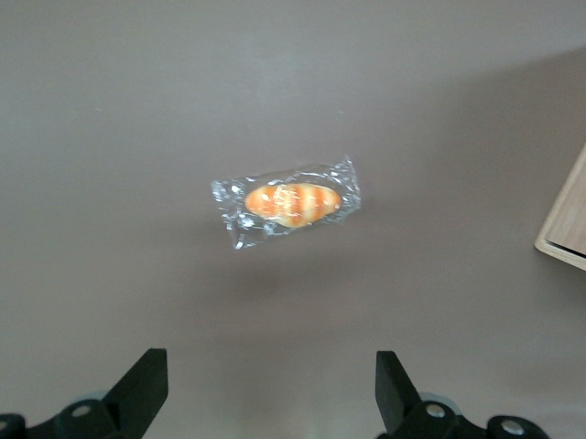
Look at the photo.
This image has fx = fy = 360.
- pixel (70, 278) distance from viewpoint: 52.2 centimeters
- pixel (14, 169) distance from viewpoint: 48.6 centimeters
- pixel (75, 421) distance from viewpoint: 9.7 centimeters
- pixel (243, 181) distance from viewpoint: 50.3 centimeters
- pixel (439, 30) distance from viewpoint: 47.9 centimeters
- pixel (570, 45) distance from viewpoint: 49.3 centimeters
